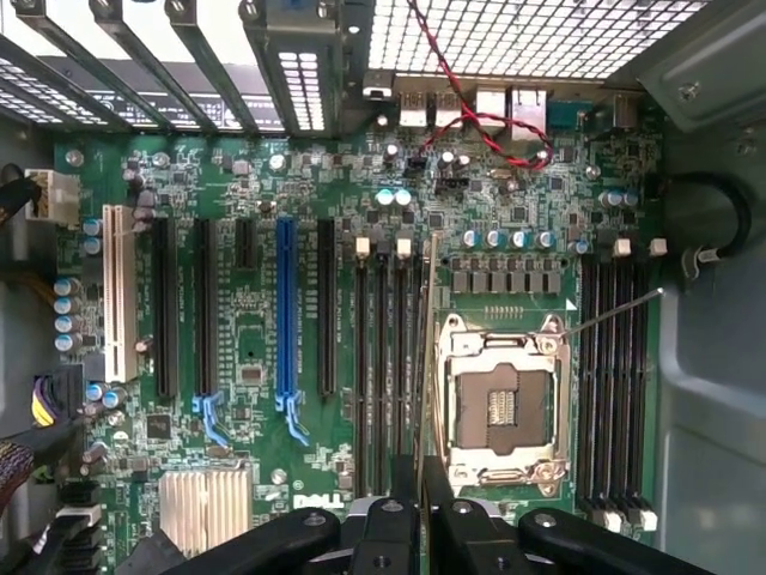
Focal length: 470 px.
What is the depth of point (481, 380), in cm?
25.7
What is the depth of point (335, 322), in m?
0.248
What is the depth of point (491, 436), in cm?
25.8
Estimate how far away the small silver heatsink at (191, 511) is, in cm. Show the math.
Physical size ≈ 4.6 cm
Edges: (159, 513), (250, 509)
Apparent size = √((250 − 159)² + (513 − 509)²) = 91 px
Depth = focal length × physical size / apparent size = 470 × 4.6 / 91 = 23.8 cm
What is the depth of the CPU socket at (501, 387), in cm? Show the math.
Physical size ≈ 8.4 cm
Edges: (500, 485), (503, 333)
Apparent size = √((503 − 500)² + (485 − 333)²) = 152 px
Depth = focal length × physical size / apparent size = 470 × 8.4 / 152 = 26.0 cm
